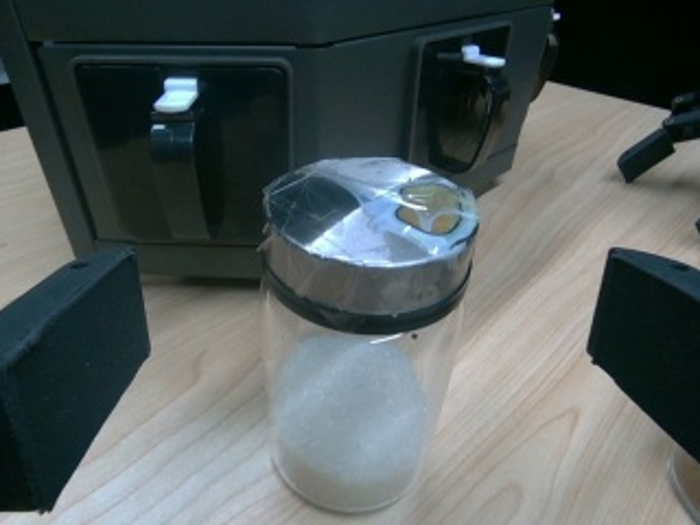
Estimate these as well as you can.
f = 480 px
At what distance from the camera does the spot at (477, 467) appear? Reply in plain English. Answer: Maybe 0.188 m.
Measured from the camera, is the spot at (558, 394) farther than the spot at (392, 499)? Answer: Yep
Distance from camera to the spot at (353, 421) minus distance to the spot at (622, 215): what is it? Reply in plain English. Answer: Looks like -0.224 m.
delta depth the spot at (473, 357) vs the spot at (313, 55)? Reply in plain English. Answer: Depth difference is 0.043 m.
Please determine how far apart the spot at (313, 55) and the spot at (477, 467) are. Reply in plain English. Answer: roughly 0.178 m
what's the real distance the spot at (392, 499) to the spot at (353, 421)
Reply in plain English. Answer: 0.048 m
